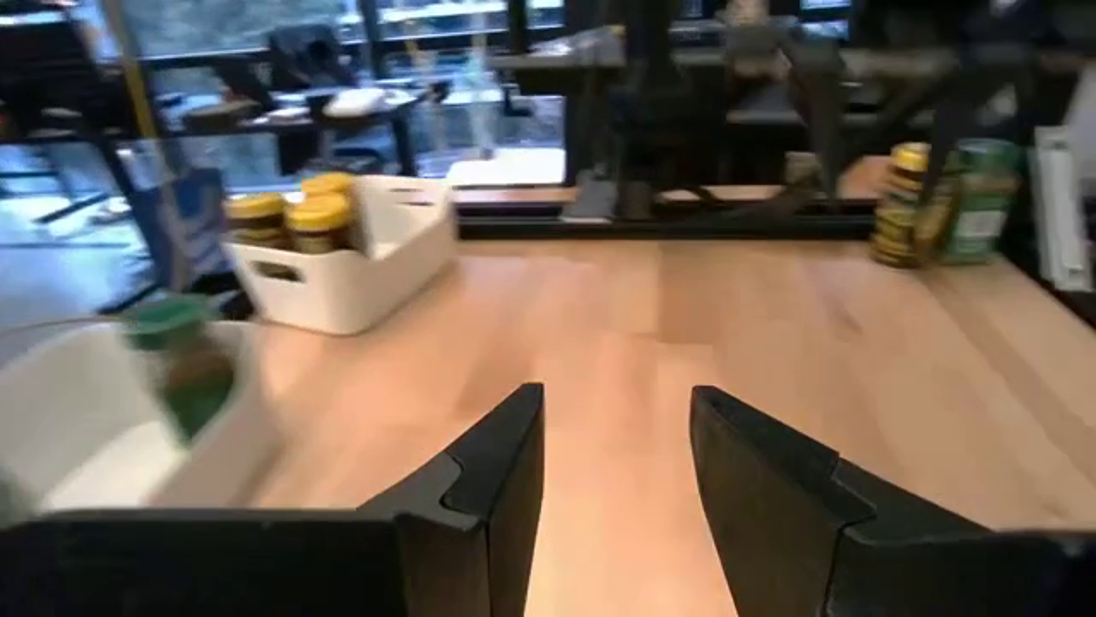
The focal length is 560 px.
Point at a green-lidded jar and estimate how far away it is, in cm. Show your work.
Pixel: (189, 359)
Endpoints: (156, 302), (215, 414)
Size in the image = sqrt((215 - 156)^2 + (414 - 302)^2) = 127 px
Physical size ≈ 6.9 cm
Depth = focal length * physical size / size in the image = 560 * 6.9 / 127 = 30.4 cm
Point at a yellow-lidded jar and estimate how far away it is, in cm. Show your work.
Pixel: (321, 220)
Endpoints: (290, 229), (355, 219)
Size in the image = sqrt((355 - 290)^2 + (229 - 219)^2) = 66 px
Physical size ≈ 5.0 cm
Depth = focal length * physical size / size in the image = 560 * 5.0 / 66 = 42.4 cm
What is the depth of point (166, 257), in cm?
245.5
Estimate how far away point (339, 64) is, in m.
3.005
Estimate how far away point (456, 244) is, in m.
0.635
